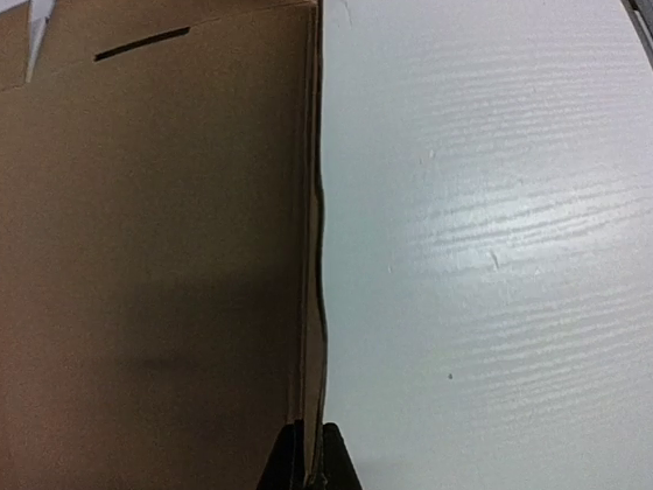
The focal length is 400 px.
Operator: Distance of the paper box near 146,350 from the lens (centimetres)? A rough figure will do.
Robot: Around 15 centimetres
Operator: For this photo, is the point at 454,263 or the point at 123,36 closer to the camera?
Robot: The point at 454,263
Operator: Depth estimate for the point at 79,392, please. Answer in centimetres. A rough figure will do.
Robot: Around 15 centimetres
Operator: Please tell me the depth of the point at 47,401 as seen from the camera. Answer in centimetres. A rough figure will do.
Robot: Around 15 centimetres
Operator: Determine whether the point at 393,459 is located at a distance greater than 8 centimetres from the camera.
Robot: Yes
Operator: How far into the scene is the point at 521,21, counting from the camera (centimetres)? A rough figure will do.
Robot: Around 15 centimetres
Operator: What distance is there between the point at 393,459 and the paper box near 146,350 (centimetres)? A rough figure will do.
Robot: Around 11 centimetres
